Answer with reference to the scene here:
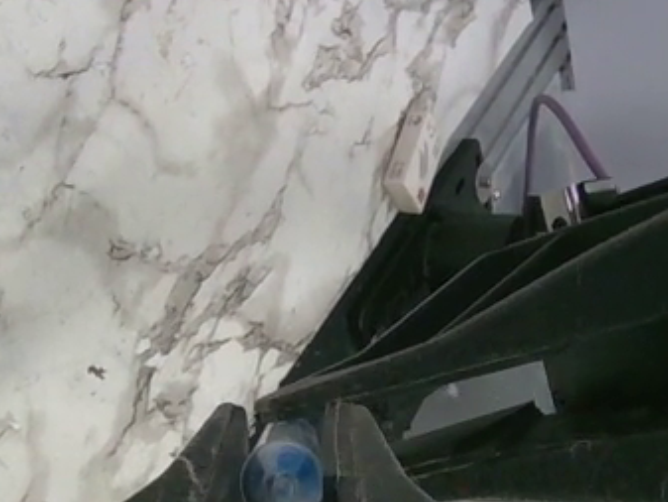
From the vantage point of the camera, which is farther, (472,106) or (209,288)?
(472,106)

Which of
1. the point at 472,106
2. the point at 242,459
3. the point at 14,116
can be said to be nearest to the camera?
the point at 242,459

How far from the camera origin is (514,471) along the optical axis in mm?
158

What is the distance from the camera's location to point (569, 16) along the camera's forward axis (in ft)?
2.47

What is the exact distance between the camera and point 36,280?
0.30 metres

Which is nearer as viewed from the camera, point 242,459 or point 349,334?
point 242,459

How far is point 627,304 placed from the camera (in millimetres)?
151

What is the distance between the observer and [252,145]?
405mm

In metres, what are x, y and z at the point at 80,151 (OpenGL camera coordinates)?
(-0.092, 0.035, -0.314)

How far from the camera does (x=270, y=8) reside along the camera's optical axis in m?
0.41

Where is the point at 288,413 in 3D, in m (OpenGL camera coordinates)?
(-0.009, -0.032, -0.169)

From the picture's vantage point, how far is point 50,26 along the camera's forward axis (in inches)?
11.82

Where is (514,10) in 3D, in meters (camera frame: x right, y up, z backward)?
(0.141, 0.186, -0.686)

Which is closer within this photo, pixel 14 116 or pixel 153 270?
pixel 14 116

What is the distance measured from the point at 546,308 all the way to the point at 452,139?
1.493 ft

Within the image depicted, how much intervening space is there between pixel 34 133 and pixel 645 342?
0.22 metres

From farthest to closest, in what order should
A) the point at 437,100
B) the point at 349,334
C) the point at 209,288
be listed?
1. the point at 437,100
2. the point at 349,334
3. the point at 209,288

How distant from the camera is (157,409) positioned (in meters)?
0.36

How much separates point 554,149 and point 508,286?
626 millimetres

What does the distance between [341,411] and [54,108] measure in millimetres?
210

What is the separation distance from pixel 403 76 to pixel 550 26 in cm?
26.5

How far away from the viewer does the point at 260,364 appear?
0.42 m

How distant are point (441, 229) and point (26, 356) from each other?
305 millimetres
